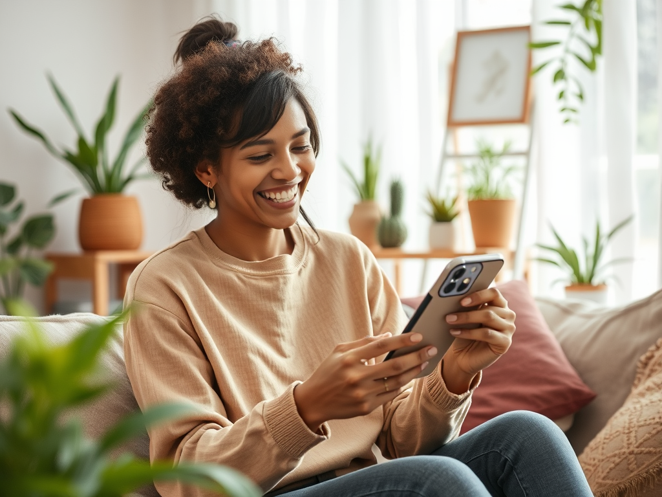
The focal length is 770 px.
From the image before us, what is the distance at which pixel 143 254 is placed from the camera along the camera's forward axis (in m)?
3.68

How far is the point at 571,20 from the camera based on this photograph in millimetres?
2994

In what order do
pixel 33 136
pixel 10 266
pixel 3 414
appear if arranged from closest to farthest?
pixel 10 266, pixel 3 414, pixel 33 136

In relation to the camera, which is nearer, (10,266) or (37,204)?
(10,266)

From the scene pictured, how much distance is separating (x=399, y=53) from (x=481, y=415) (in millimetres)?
2236

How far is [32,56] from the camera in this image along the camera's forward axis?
144 inches

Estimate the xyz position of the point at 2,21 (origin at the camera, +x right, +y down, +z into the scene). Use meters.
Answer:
(-1.52, -1.05, 3.55)

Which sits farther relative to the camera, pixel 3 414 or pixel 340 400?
pixel 3 414

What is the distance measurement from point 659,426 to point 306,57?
275 centimetres

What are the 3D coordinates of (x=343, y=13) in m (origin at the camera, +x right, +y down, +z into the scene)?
(0.06, -1.14, 3.71)

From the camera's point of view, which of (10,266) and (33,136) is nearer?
(10,266)

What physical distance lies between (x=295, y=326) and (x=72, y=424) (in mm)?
1004

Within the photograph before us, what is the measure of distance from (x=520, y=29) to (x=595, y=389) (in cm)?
180

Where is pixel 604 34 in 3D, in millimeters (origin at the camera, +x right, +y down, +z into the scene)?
(1031, -806, 2891)

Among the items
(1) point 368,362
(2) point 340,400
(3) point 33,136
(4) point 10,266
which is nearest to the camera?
(4) point 10,266

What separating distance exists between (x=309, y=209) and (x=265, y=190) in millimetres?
2147

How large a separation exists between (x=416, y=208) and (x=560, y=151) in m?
0.76

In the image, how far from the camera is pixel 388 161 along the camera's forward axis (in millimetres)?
3641

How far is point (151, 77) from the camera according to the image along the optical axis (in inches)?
164

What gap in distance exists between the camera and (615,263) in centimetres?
286

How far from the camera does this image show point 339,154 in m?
3.78

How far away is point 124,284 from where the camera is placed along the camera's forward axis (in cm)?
397

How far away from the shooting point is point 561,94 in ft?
8.45
